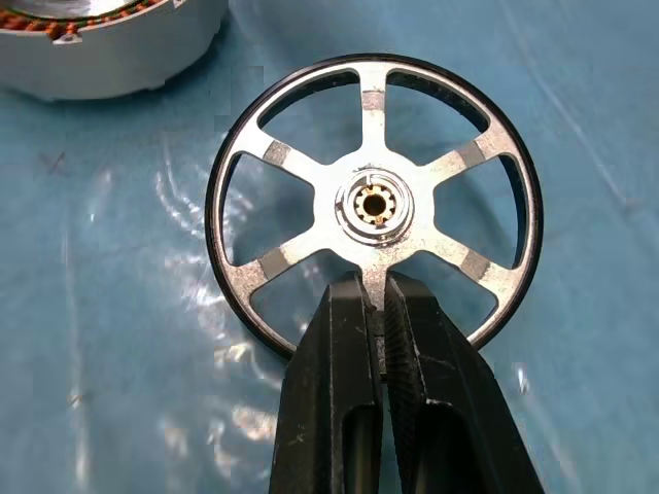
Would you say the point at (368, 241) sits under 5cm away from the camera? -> No
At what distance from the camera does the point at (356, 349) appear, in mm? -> About 70mm
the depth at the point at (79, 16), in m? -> About 0.121m
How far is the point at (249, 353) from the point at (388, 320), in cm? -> About 4.4cm
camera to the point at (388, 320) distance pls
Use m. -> About 0.092m
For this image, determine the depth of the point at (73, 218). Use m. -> About 0.125m
